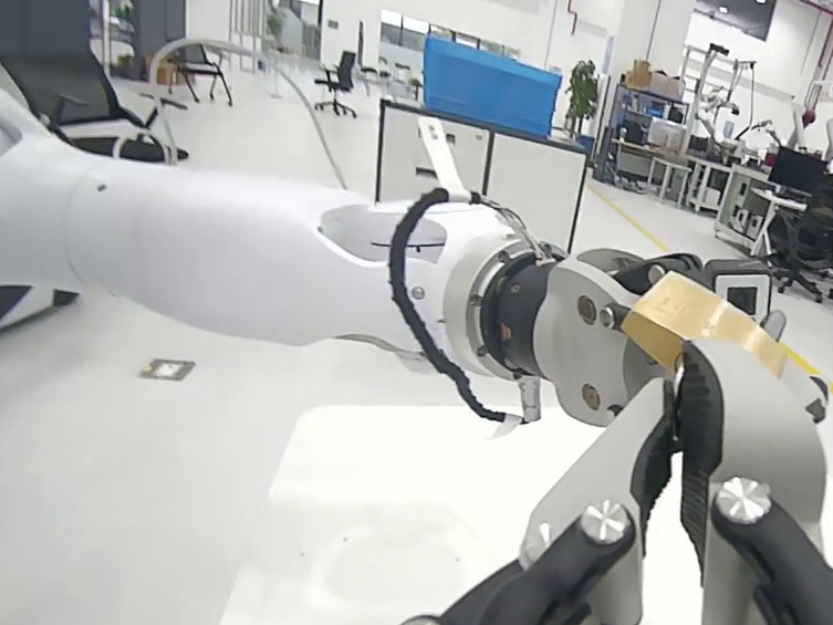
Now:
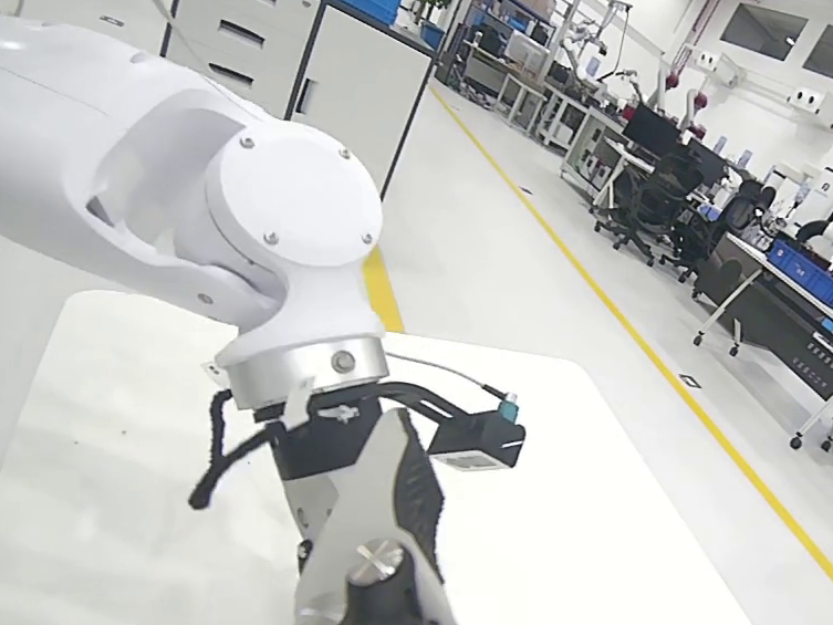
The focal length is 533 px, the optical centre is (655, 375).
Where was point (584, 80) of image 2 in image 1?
[723, 142]
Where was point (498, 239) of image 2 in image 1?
hidden
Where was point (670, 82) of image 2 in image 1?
[807, 119]
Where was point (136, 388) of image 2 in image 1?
[361, 482]
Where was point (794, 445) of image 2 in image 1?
out of view
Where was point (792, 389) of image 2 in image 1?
out of view
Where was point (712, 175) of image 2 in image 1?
out of view
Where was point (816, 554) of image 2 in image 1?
out of view
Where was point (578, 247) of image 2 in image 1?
hidden
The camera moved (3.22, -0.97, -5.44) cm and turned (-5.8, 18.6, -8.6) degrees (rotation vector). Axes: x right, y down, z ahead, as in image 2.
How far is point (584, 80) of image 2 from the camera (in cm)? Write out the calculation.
In image 1: (723, 142)
Lens distortion: small
With the camera's turn undone = (723, 142) rotated by (5.8, -18.6, 8.6) degrees = (588, 75)
Disparity in y = 75 - 80 = -5 px, too small to triangulate
Depth by eye ≈ 622.7 cm
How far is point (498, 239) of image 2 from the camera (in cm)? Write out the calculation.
In image 1: hidden, so can't triangulate
Depth by eye ≈ 342.4 cm
